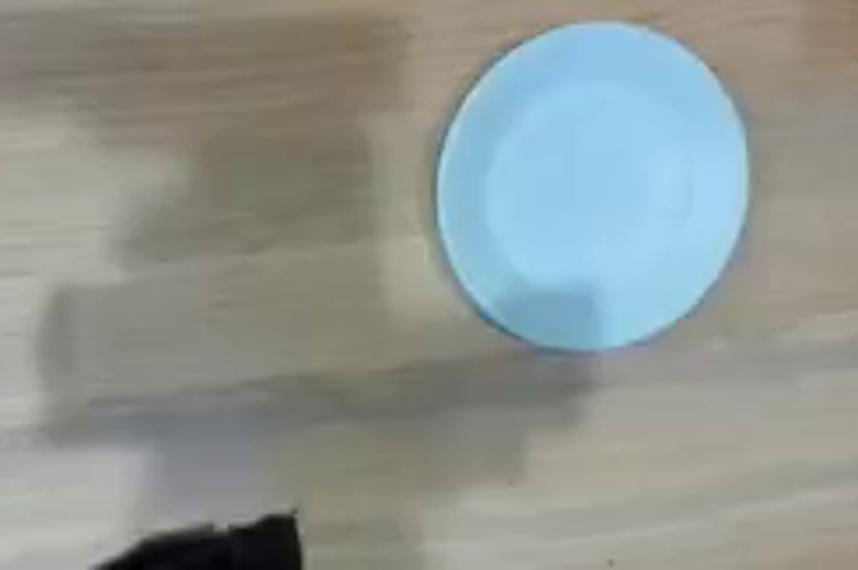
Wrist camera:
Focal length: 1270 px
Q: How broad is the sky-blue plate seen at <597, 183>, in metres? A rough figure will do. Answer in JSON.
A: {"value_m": 0.12}
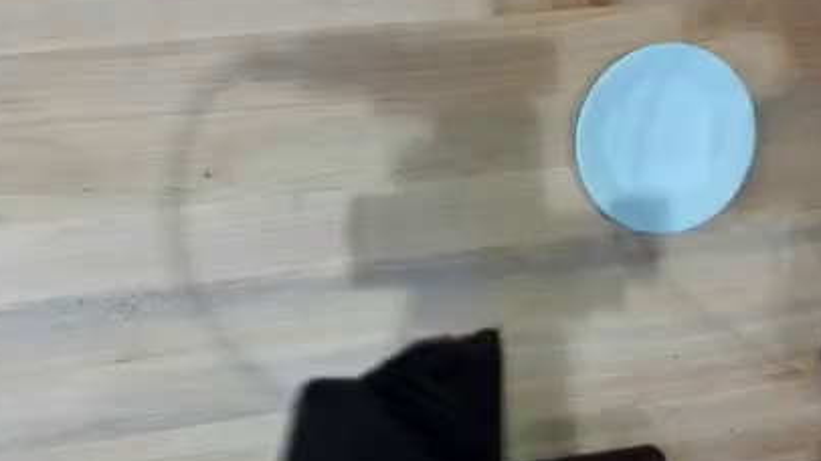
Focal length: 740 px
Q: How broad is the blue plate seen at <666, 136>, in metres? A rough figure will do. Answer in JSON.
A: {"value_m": 0.12}
